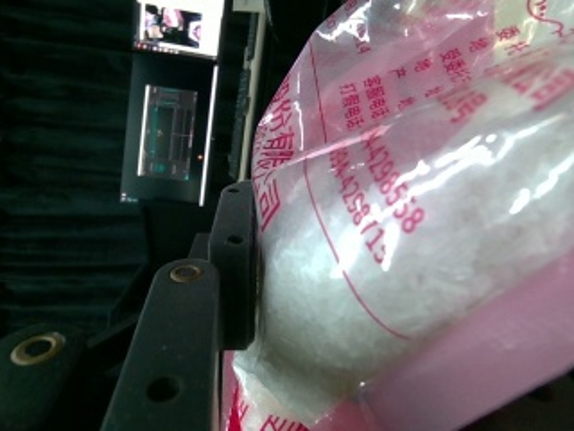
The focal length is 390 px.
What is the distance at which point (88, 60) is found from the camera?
6.681 ft

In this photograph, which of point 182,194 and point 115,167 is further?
point 115,167

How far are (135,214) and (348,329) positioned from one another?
2308mm

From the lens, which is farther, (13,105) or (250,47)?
(13,105)

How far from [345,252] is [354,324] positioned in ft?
0.043

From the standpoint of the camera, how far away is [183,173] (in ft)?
5.665

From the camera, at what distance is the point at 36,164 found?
83.33 inches

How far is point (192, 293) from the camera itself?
0.071m

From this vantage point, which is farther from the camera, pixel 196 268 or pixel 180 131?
pixel 180 131

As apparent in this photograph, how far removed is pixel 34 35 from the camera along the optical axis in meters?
2.000

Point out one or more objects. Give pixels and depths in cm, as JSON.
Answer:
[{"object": "bulging bag", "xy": [447, 223], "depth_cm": 6.3}]

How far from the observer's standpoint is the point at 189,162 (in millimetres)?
1722

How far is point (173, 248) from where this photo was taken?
6.249 ft

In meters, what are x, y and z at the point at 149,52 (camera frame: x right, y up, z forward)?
(-0.588, 0.695, 1.640)

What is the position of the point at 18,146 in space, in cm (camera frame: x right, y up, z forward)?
(-149.0, 38.4, 209.4)

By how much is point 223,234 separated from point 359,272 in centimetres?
3.5

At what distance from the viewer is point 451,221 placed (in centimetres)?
6.3

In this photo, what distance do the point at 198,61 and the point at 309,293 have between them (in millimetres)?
1763
